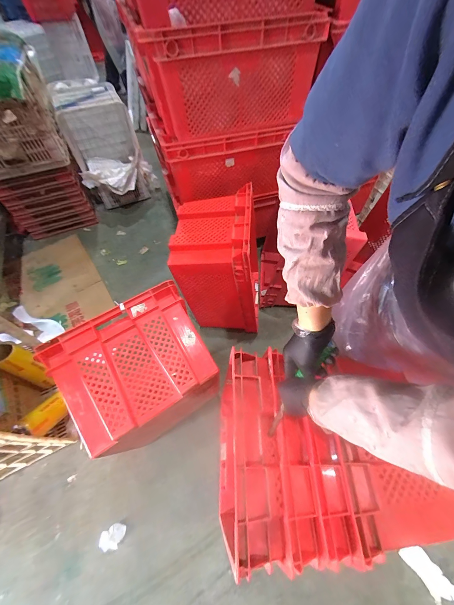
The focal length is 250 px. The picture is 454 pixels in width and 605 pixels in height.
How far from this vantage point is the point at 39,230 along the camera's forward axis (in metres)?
1.76

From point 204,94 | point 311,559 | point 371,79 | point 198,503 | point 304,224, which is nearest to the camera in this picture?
point 371,79

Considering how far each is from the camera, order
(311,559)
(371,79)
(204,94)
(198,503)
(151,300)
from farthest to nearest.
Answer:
(198,503) > (204,94) > (151,300) > (311,559) > (371,79)

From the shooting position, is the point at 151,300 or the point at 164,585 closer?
the point at 151,300

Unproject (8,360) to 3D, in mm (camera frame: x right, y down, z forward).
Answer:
(-852, 225, 1036)

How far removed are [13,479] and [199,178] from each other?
1.46 metres

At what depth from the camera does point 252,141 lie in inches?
41.85

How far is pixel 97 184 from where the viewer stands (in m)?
1.77

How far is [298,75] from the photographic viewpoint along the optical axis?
3.013ft

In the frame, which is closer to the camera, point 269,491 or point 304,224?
point 304,224

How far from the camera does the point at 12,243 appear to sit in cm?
171.2

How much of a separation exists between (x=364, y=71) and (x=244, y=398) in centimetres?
56.5

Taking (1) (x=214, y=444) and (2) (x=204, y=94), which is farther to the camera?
(1) (x=214, y=444)

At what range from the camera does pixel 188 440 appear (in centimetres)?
115.1

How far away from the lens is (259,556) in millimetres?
475

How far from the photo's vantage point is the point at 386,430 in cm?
28.1

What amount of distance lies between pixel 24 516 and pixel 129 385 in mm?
830

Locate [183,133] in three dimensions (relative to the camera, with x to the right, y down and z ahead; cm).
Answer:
(-16.5, -65.0, 96.1)

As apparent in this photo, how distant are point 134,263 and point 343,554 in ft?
5.55

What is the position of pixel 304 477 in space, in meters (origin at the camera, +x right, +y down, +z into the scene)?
(0.160, 0.358, 0.516)

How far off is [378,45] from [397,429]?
13.30 inches

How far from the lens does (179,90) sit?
2.729ft

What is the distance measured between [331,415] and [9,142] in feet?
5.79
